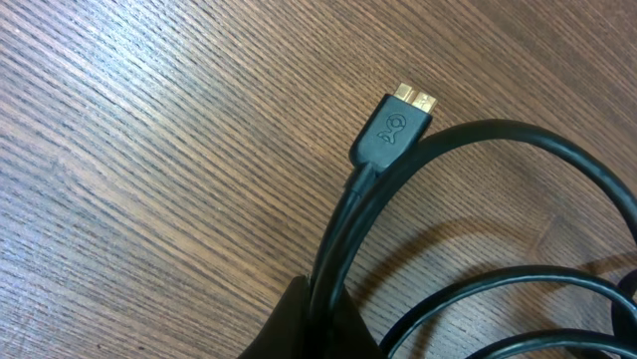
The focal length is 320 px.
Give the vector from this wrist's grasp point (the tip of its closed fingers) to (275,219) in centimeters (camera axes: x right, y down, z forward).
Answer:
(-1.5, -2.0, 1.8)

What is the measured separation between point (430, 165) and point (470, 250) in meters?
0.040

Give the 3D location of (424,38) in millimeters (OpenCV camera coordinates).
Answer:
(39, -53, 121)

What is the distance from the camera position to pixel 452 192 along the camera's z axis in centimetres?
12.7

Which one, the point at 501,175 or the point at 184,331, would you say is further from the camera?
the point at 501,175

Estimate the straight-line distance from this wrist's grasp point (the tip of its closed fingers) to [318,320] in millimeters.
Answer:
21

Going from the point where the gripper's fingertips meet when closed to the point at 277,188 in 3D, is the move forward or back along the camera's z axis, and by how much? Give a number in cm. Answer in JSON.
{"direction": "forward", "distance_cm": 1.8}

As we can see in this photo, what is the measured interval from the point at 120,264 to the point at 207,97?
0.062 meters

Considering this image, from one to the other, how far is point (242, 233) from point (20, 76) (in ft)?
0.266

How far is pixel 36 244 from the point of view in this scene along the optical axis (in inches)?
3.89

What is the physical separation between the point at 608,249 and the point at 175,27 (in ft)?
0.658

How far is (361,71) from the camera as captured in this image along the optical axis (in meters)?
0.117

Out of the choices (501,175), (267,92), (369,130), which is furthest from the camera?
(501,175)

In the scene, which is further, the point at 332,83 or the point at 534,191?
the point at 534,191

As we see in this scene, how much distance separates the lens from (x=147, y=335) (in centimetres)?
10.8

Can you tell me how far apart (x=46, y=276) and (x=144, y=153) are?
49mm

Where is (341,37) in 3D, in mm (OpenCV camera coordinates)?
(8, -51, 114)

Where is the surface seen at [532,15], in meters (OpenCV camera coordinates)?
(0.087, -0.067, 0.130)

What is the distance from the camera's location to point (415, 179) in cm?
12.4

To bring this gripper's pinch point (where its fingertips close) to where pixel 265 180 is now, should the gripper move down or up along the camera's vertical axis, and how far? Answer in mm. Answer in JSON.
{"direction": "up", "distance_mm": 34}

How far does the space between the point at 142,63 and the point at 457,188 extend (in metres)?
0.121

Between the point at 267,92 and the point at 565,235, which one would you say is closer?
the point at 267,92

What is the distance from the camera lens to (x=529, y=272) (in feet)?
0.428

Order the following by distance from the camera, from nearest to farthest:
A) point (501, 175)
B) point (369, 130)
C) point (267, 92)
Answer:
point (369, 130)
point (267, 92)
point (501, 175)

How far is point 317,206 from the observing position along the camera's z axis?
116 millimetres

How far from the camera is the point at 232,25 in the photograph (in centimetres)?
10.6

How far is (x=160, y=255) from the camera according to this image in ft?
0.350
